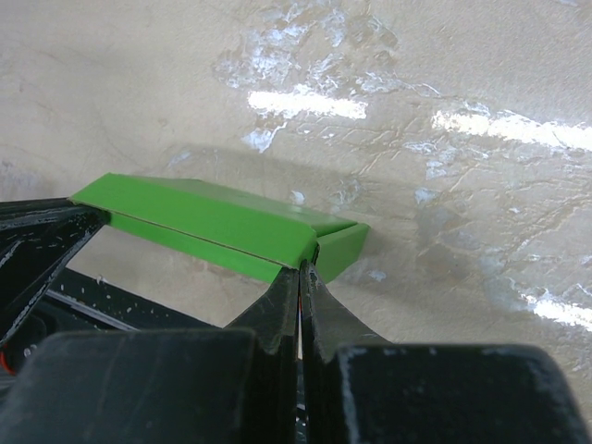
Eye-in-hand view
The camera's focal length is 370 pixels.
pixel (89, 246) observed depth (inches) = 12.6
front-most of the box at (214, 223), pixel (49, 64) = box at (214, 223)
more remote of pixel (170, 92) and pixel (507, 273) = pixel (170, 92)
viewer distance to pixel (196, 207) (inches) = 6.4
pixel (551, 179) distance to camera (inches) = 7.1
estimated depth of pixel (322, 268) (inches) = 6.4
